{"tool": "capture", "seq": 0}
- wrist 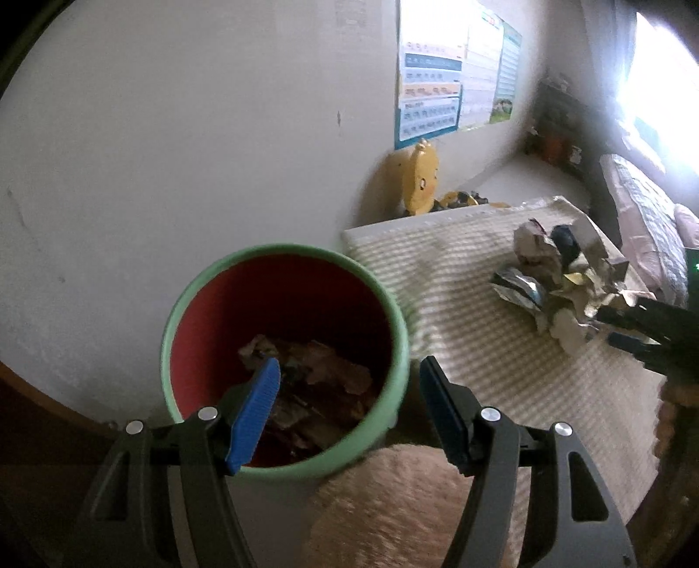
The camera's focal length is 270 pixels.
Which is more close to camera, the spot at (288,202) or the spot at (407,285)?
the spot at (407,285)
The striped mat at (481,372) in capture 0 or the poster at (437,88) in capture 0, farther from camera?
the poster
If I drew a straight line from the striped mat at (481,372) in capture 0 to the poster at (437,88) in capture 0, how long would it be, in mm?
about 802 mm
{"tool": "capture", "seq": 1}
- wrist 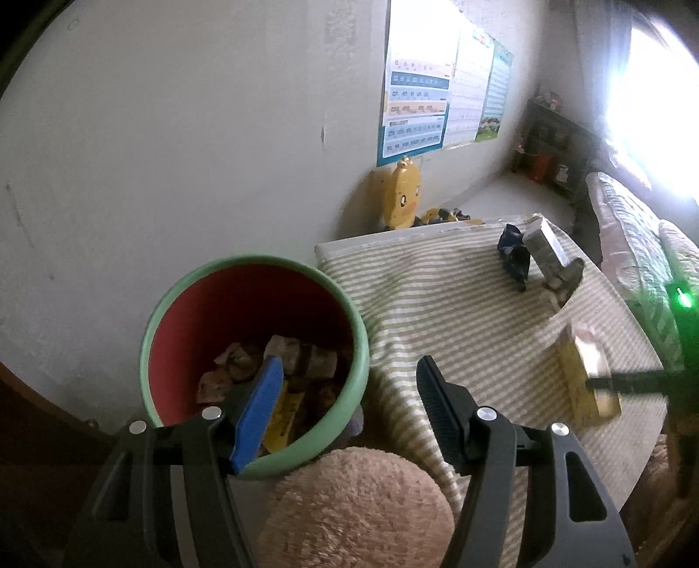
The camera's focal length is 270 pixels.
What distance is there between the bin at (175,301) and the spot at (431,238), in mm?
about 369 mm
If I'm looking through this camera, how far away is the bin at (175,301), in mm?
about 270 mm
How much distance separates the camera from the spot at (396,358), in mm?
about 250 mm
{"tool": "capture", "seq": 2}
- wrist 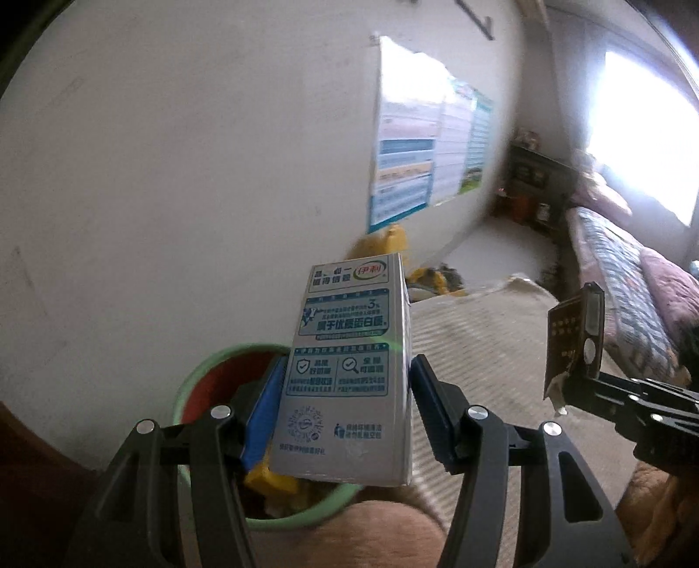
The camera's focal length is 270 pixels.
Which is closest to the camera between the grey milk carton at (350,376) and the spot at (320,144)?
the grey milk carton at (350,376)
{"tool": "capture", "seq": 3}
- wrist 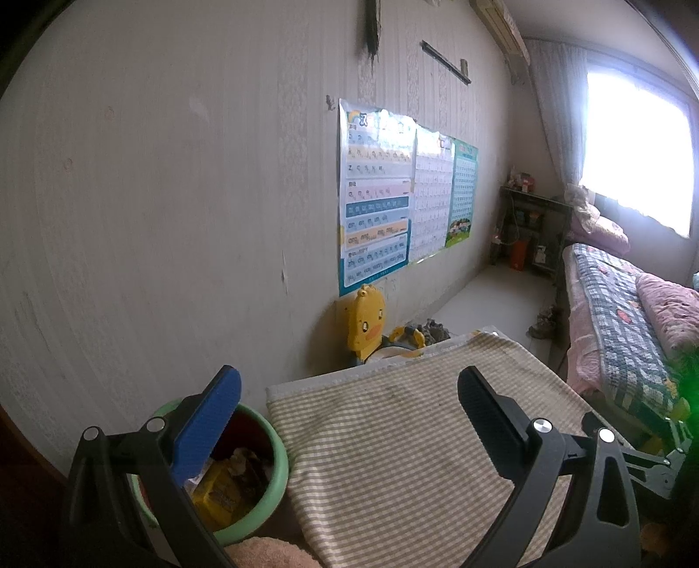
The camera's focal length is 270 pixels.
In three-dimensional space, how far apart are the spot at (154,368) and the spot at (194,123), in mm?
about 508 mm
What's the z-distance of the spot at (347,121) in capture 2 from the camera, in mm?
about 522 mm
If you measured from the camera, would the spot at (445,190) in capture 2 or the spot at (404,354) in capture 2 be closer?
the spot at (404,354) in capture 2
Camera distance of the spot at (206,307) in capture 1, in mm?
about 313 mm
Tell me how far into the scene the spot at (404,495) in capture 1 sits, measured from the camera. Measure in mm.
about 125 mm
